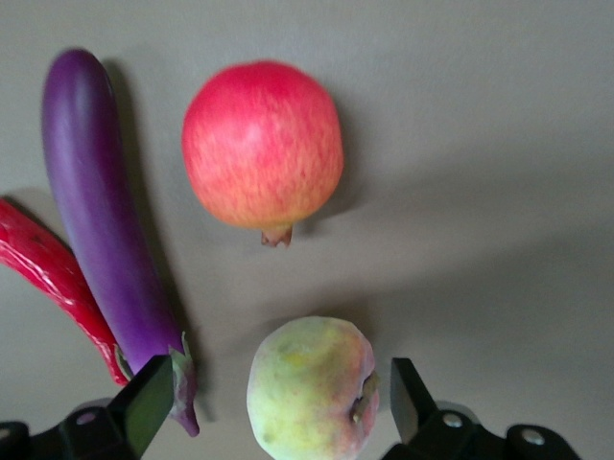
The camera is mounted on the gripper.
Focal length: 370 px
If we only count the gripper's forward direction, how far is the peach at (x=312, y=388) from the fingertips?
0.011m
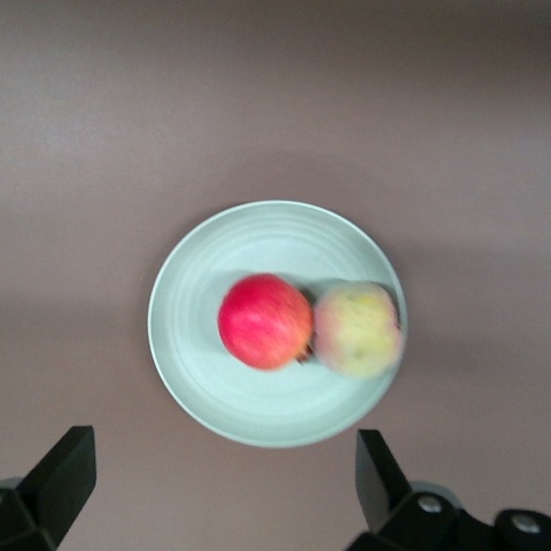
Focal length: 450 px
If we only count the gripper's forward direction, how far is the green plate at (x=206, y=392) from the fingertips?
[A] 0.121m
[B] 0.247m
B
